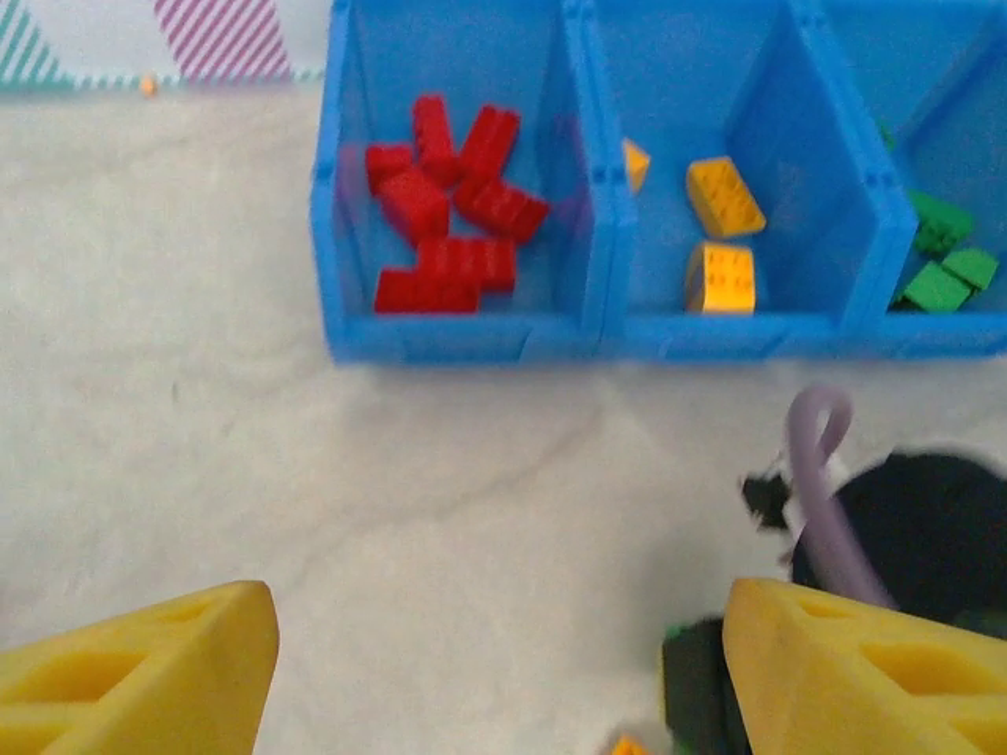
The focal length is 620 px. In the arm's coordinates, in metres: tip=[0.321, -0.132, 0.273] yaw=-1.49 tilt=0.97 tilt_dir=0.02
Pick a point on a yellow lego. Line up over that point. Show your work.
Yellow lego: pixel (721, 200)
Spot straight below the gripper: (453, 690)
Error right in the picture: about 0.180 m
Error up in the picture: about 0.312 m
Picture right, in the arm's axes = (cos(yaw), sin(yaw)) = (cos(-1.49), sin(-1.49)) = (0.081, -0.997)
Picture up, in the arm's axes = (-sin(yaw), cos(yaw)) = (0.997, 0.081)
Move = error right * picture right + error up * picture up = 0.180 * (0.081, -0.997) + 0.312 * (0.997, 0.081) = (0.326, -0.154) m
New position = tip + move = (0.321, -0.132) + (0.326, -0.154) = (0.647, -0.286) m
Length of the move = sqrt(0.326^2 + (-0.154)^2) = 0.361 m
Lined up before the move (within 0.02 m)? 0.361 >= 0.02, so no
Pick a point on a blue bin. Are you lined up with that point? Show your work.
Blue bin: pixel (512, 54)
Spot straight below the gripper: (453, 690)
Error right in the picture: about 0.026 m
Error up in the picture: about 0.390 m
Picture right, in the arm's axes = (cos(yaw), sin(yaw)) = (cos(-1.49), sin(-1.49)) = (0.081, -0.997)
Picture up, in the arm's axes = (-sin(yaw), cos(yaw)) = (0.997, 0.081)
Move = error right * picture right + error up * picture up = 0.026 * (0.081, -0.997) + 0.390 * (0.997, 0.081) = (0.391, 0.006) m
New position = tip + move = (0.321, -0.132) + (0.391, 0.006) = (0.712, -0.126) m
Length of the move = sqrt(0.391^2 + 0.006^2) = 0.391 m
Lined up (within 0.02 m)? 0.391 >= 0.02, so no
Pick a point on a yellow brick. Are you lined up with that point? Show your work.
Yellow brick: pixel (721, 271)
Spot straight below the gripper: (453, 690)
Error right in the picture: about 0.159 m
Error up in the picture: about 0.235 m
Picture right, in the arm's axes = (cos(yaw), sin(yaw)) = (cos(-1.49), sin(-1.49)) = (0.081, -0.997)
Picture up, in the arm's axes = (-sin(yaw), cos(yaw)) = (0.997, 0.081)
Move = error right * picture right + error up * picture up = 0.159 * (0.081, -0.997) + 0.235 * (0.997, 0.081) = (0.247, -0.139) m
New position = tip + move = (0.321, -0.132) + (0.247, -0.139) = (0.568, -0.271) m
Length of the move = sqrt(0.247^2 + (-0.139)^2) = 0.283 m
Lined up (within 0.02 m)? 0.283 >= 0.02, so no
